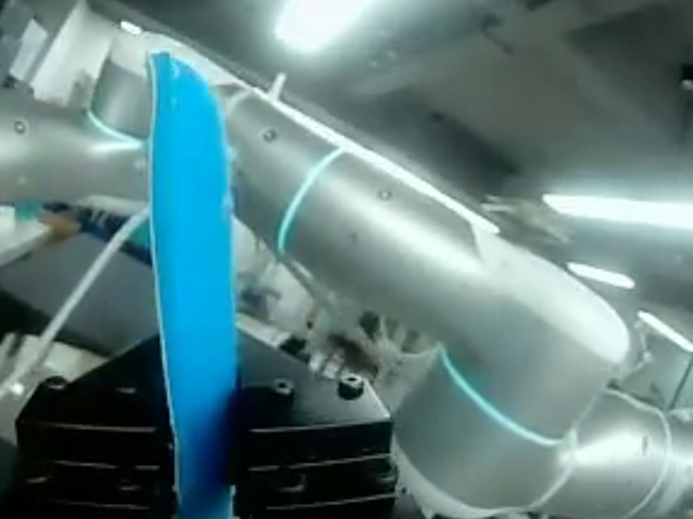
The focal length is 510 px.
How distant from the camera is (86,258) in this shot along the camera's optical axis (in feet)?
6.03

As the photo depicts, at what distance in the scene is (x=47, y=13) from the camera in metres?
5.00

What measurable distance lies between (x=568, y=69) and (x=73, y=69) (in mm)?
5340

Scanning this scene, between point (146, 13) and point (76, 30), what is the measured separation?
38.03 inches

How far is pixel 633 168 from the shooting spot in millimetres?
4422

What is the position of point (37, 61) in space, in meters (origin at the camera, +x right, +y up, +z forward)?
(-3.589, 2.269, 4.893)

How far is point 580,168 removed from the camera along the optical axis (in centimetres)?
495.3

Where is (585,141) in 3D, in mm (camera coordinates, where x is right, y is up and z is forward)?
(2300, 945, 4384)

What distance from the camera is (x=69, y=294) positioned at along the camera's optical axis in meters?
1.38

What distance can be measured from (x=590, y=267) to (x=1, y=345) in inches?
284.68

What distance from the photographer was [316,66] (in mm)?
5378

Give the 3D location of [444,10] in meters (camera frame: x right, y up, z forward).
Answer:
(0.811, 1.757, 3.444)

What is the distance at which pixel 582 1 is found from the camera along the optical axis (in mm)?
2456

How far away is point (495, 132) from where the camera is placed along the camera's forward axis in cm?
504.5

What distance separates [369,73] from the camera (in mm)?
4798

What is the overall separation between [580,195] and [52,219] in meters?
4.05

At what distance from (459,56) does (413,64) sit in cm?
52.8
